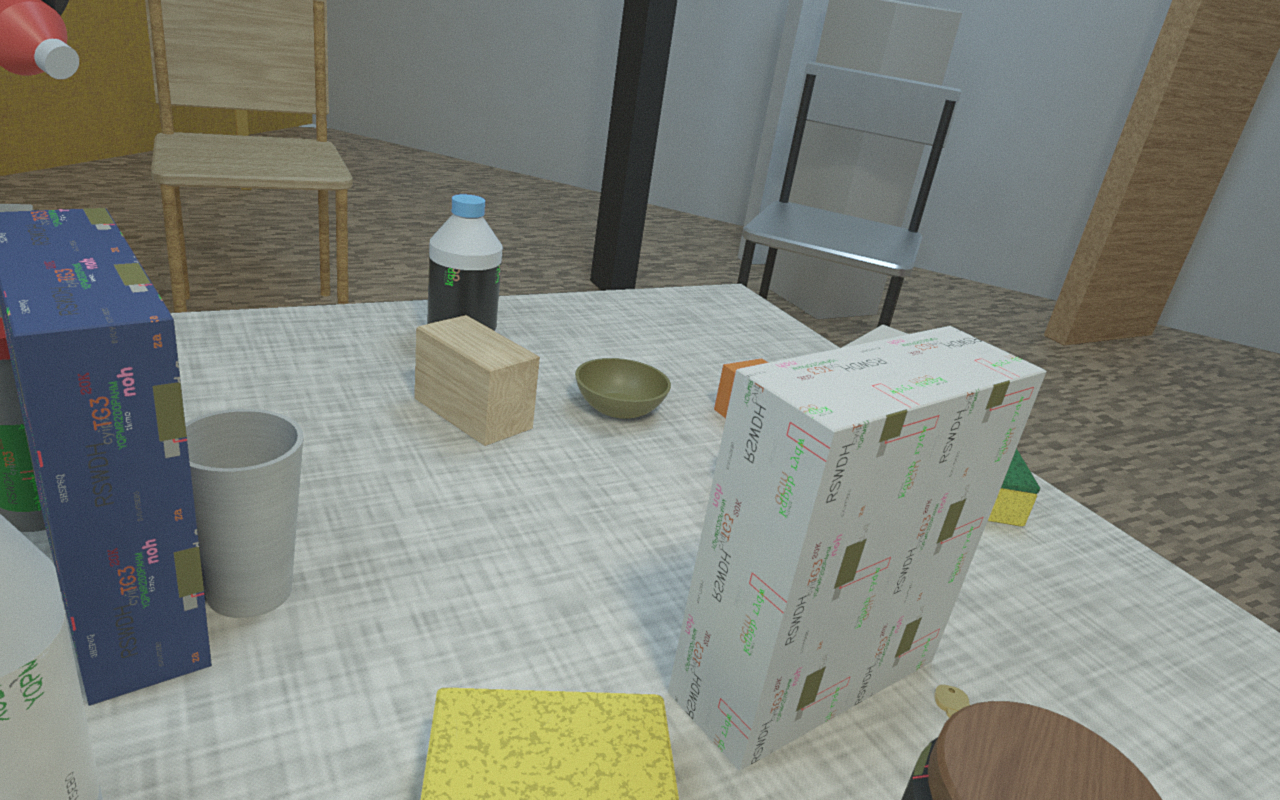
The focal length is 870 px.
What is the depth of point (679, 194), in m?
4.087
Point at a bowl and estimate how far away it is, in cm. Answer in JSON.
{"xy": [622, 386], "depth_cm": 80.6}
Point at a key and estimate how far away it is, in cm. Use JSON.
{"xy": [950, 699], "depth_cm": 51.1}
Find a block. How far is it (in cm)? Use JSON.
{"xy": [476, 379], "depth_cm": 67.7}
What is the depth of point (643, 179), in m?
2.803
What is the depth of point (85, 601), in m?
0.402
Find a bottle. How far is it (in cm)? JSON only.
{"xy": [464, 266], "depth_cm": 80.2}
